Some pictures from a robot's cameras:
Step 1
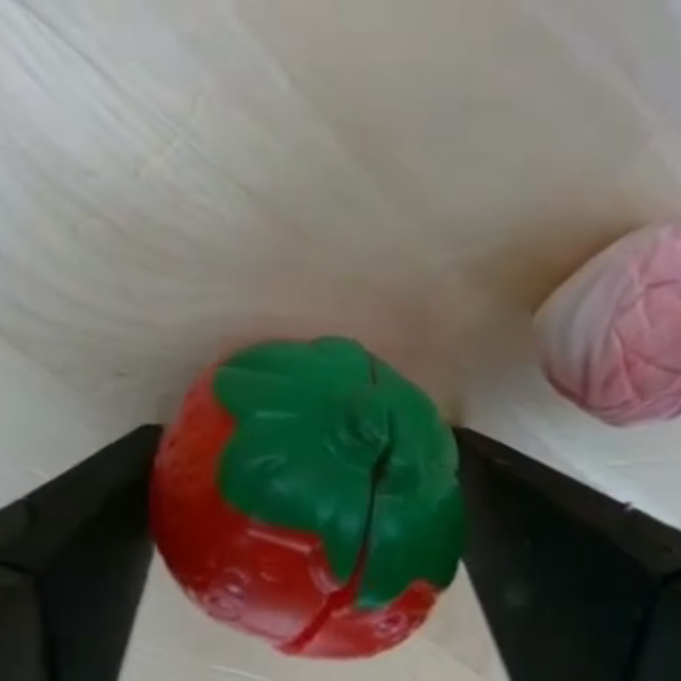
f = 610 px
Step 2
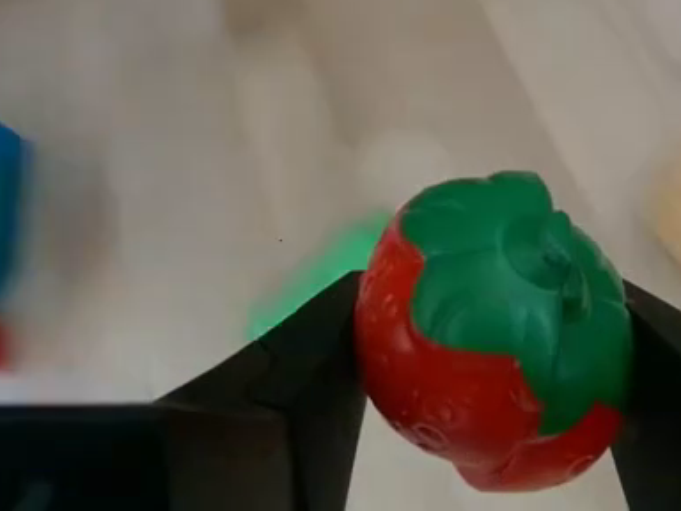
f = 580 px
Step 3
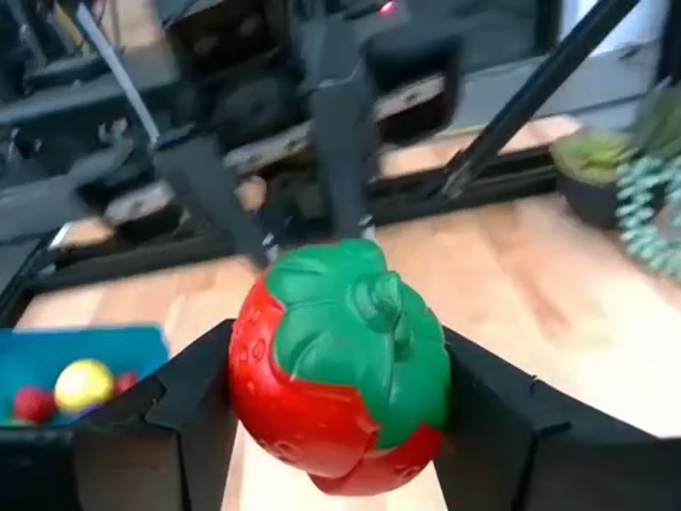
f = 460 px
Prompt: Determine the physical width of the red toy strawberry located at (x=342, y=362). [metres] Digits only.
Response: 0.039

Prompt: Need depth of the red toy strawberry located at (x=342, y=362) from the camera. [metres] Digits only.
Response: 0.072

